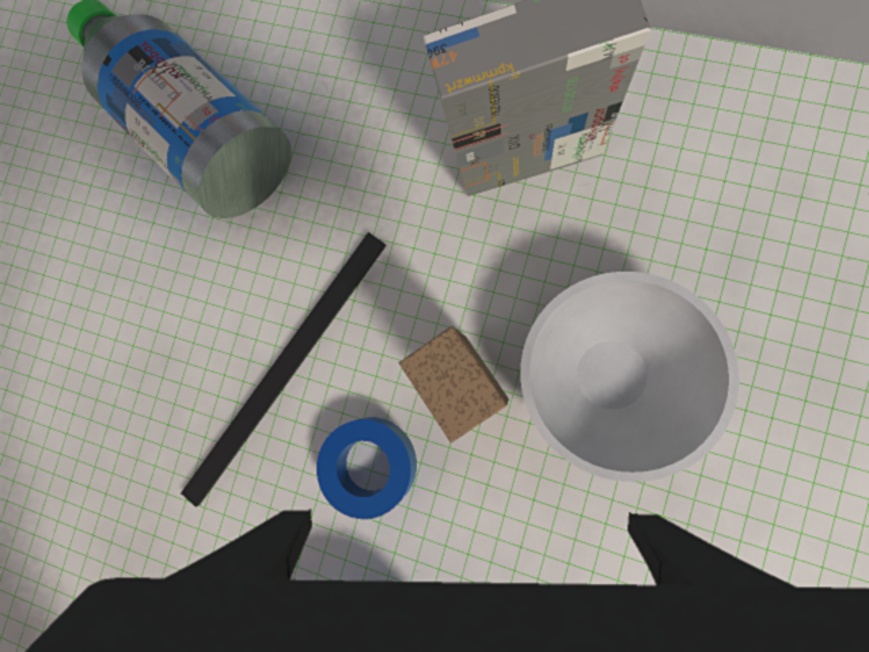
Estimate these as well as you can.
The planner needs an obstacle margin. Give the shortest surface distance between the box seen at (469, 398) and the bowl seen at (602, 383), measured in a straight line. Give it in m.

0.008

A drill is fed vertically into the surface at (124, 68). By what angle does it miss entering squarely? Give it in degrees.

5

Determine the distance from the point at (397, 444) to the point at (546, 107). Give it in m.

0.194

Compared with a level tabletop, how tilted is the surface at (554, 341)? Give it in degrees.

54

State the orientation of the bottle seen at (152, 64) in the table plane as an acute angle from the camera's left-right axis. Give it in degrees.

44

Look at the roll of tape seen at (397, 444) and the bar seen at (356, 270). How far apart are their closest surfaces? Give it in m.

0.046

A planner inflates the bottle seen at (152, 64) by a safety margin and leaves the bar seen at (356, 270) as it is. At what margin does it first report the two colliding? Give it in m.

0.069

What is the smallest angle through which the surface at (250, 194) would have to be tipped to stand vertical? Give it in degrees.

0

